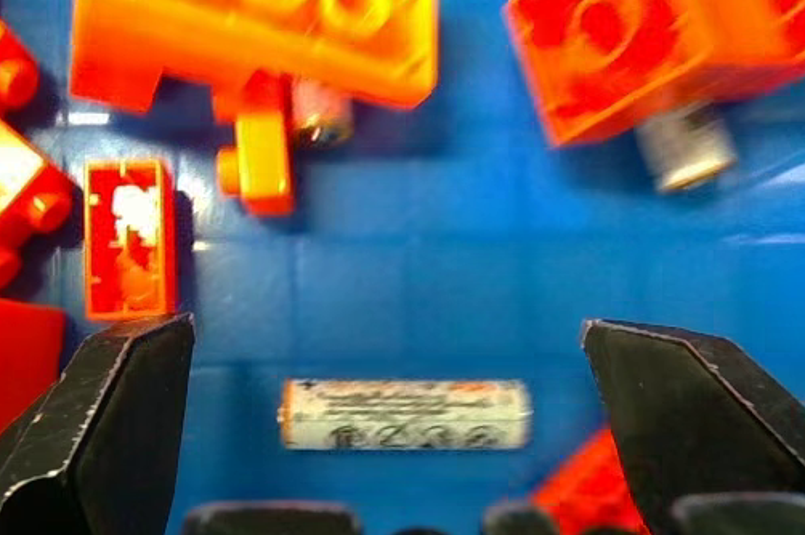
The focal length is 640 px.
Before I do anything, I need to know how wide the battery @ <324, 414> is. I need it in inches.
0.5 in.
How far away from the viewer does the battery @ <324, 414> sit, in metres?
0.116 m.
